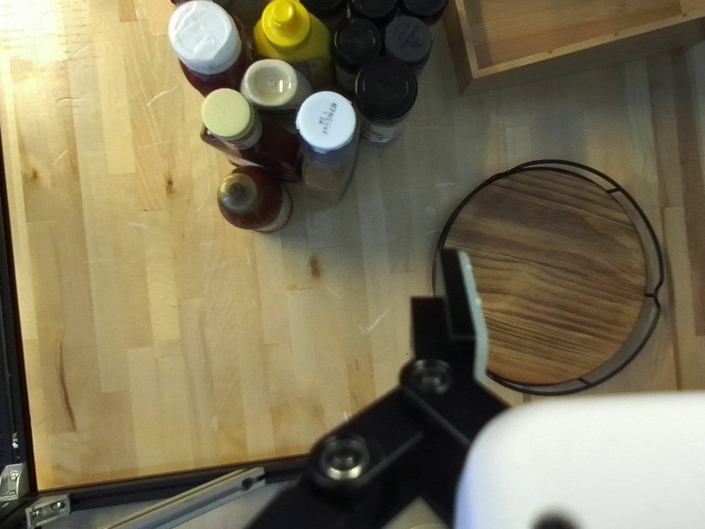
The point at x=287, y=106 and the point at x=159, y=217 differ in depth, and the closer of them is the point at x=287, y=106.
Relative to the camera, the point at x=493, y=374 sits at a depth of 23 inches.
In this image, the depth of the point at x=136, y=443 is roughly 24 inches.
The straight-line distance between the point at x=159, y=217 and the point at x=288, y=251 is 5 inches.
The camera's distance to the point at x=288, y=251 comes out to 24 inches.
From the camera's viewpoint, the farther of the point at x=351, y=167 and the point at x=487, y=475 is the point at x=351, y=167.
